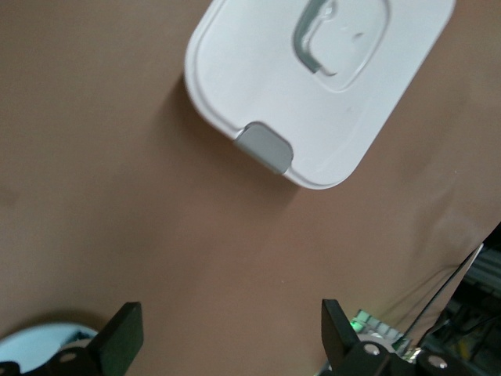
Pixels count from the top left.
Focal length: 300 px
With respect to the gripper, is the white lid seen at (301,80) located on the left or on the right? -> right
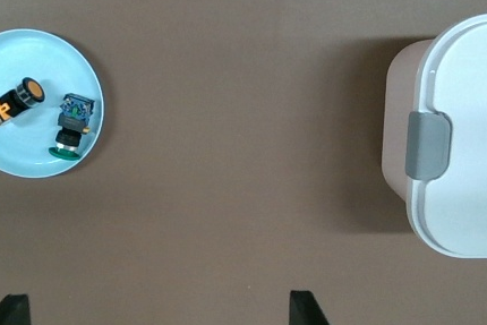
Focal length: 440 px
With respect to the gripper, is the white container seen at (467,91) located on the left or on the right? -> right
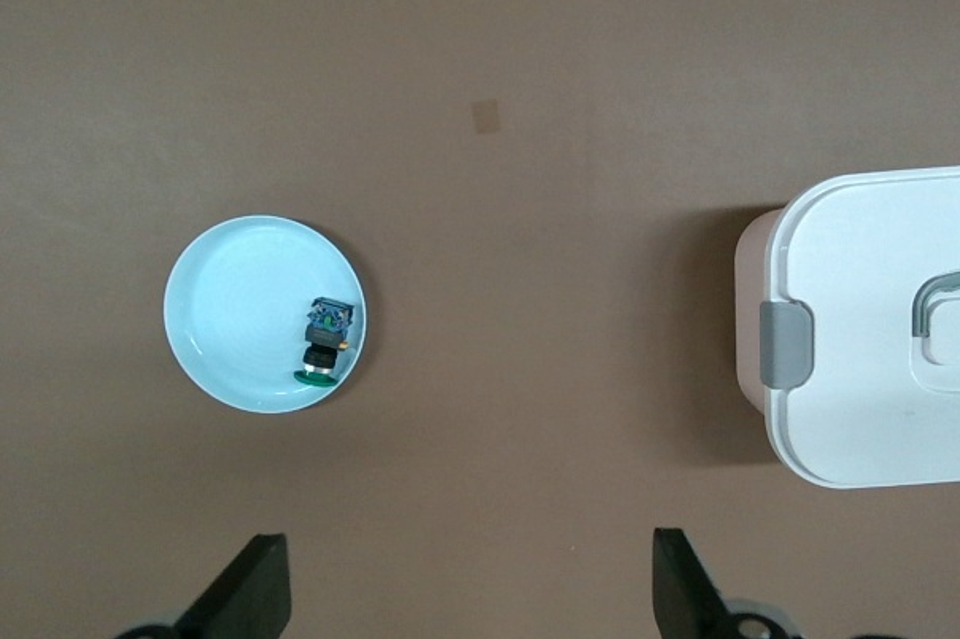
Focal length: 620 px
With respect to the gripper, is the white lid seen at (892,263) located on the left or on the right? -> right
